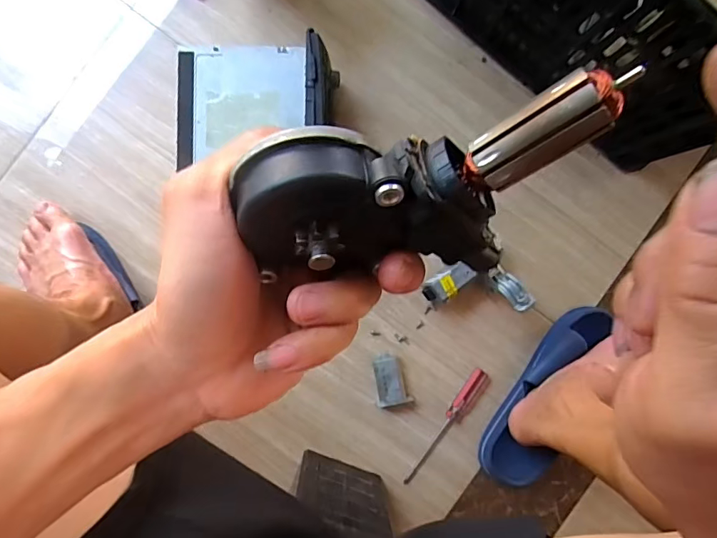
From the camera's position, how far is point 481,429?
0.687 meters

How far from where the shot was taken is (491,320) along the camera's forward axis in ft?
2.198

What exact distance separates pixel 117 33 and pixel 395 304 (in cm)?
54.1

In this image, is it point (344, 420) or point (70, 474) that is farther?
point (344, 420)

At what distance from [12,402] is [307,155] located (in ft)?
0.489

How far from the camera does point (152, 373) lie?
0.179 m

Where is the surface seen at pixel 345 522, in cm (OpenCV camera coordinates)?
(-1.4, 28.0, 51.3)

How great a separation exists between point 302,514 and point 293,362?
1.090ft

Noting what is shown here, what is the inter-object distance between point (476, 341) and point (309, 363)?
1.752ft

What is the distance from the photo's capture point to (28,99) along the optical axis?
64.4 centimetres

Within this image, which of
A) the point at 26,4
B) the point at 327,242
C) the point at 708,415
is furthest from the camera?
the point at 26,4

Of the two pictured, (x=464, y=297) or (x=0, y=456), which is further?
(x=464, y=297)

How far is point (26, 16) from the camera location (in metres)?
0.641

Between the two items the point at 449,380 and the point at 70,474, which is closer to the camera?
the point at 70,474

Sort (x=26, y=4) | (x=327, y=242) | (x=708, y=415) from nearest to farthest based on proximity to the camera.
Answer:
(x=708, y=415) → (x=327, y=242) → (x=26, y=4)

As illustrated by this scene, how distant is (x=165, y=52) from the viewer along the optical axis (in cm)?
65.4

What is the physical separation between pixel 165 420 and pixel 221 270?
0.069 meters

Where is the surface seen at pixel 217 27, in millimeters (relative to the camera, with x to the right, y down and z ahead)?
(-199, -340, 654)

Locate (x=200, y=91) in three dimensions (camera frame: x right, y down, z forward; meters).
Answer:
(-0.188, -0.211, 0.553)

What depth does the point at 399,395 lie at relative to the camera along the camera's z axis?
2.151 ft

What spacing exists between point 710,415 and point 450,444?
2.019ft

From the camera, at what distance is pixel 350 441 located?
677 mm

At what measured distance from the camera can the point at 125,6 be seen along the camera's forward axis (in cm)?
63.5
